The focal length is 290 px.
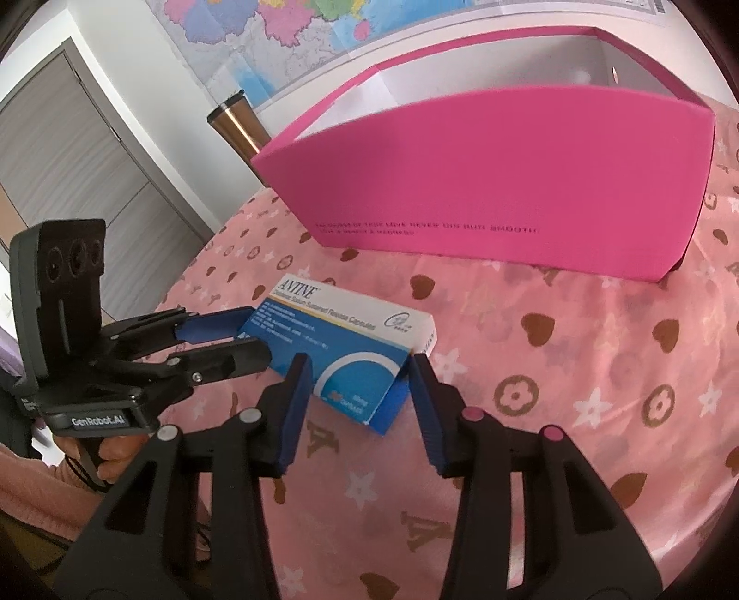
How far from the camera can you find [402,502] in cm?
10.0

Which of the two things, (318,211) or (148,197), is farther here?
(148,197)

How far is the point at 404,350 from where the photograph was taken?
120 mm

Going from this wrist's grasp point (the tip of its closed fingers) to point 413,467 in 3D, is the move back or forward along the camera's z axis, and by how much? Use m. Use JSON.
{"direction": "back", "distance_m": 0.019}

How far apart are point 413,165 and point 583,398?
140 mm

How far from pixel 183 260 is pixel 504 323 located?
1487 millimetres

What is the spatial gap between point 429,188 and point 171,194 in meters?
1.435

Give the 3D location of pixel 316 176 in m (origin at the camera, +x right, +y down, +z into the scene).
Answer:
(-0.028, -0.077, 0.181)

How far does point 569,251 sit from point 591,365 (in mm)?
62

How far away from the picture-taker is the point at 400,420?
0.130 m

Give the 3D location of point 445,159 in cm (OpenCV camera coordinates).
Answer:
(4.1, -6.2, 12.1)

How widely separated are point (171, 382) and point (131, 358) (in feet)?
0.273

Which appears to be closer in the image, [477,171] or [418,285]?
[477,171]

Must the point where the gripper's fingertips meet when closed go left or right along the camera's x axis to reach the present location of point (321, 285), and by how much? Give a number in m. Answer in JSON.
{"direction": "left", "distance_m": 0.023}

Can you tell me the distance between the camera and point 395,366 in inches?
4.59

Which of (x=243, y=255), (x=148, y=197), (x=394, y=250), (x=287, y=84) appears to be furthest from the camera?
(x=148, y=197)

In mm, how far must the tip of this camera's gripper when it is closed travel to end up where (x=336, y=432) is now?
45

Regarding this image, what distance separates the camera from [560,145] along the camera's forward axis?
81mm

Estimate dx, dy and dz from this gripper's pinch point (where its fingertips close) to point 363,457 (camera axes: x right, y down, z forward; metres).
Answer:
(0.001, 0.047, -0.005)

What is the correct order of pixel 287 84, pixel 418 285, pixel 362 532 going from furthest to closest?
pixel 287 84 → pixel 418 285 → pixel 362 532

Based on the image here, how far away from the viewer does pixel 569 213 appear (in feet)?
0.341

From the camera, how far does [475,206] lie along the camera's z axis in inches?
5.32

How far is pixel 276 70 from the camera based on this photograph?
40.9 centimetres

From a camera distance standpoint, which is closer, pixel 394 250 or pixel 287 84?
pixel 394 250

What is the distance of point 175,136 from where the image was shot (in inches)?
32.89

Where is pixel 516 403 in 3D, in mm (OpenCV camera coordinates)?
(71, 51, 107)

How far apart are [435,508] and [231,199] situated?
3.915ft
